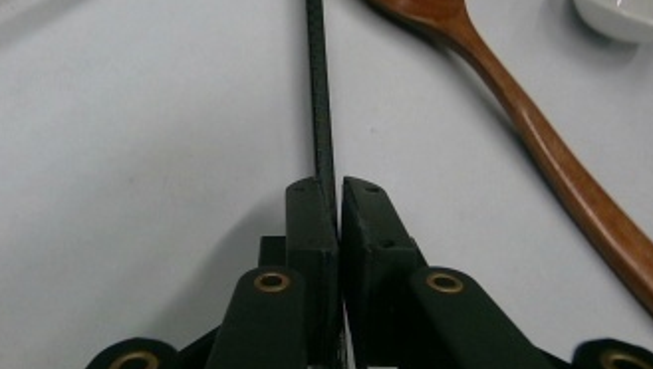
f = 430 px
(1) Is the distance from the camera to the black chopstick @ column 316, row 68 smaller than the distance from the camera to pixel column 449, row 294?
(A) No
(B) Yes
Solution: (A)
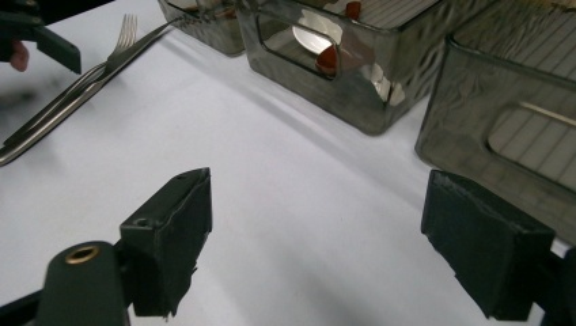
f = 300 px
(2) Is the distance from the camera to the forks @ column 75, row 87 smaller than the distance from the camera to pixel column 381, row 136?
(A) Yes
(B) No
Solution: (B)
